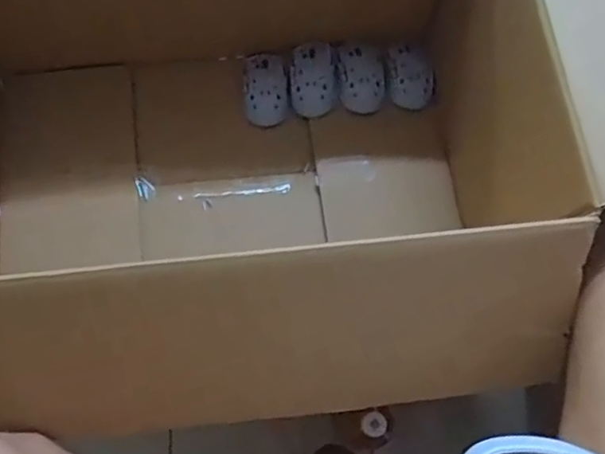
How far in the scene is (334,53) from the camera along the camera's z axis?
0.81 metres

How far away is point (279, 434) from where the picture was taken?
87.0 centimetres

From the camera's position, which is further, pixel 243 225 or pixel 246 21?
pixel 246 21

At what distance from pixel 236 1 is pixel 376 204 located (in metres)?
0.41

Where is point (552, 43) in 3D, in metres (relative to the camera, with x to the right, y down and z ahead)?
(0.207, -0.153, 0.513)

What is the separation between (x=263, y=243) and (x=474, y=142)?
28.1 cm

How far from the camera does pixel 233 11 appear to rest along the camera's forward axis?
3.127ft

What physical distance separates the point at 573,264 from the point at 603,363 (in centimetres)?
8.0

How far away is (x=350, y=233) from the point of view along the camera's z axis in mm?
778

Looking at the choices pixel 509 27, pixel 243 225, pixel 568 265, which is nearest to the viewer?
pixel 568 265

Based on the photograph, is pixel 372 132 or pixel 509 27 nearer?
pixel 509 27

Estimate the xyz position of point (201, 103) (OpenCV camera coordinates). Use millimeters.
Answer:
(-133, -161, 808)

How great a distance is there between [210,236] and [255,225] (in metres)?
0.06

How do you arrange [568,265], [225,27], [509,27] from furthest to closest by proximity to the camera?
[225,27], [509,27], [568,265]

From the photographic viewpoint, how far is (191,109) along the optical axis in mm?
808

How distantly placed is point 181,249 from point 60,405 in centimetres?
27.4

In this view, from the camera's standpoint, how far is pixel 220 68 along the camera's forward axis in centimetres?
81.1

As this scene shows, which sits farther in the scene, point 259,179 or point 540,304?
point 259,179

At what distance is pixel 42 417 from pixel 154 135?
0.40 metres

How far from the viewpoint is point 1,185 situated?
2.634 feet

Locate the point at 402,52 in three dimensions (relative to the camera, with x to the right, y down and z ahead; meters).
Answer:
(0.131, -0.229, 0.812)

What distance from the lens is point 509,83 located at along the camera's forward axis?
596 mm

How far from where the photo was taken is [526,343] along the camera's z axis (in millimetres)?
538
